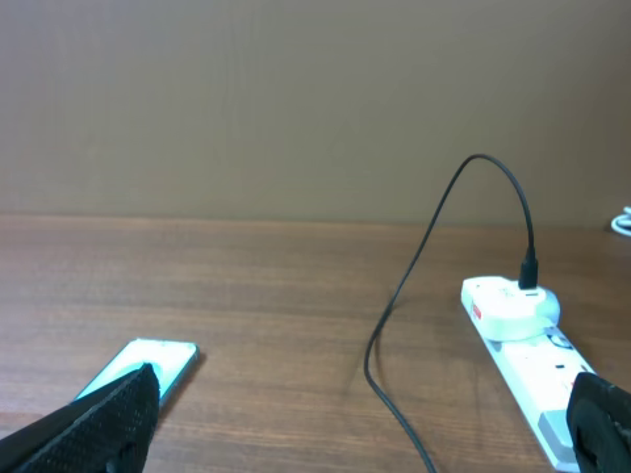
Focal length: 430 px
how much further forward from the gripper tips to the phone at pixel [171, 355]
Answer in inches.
About 8.6 in.
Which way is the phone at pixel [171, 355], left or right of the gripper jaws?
The answer is left.
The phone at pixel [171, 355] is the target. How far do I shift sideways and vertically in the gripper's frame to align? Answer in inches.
You'd move 6.6 in to the left and 6.9 in down.
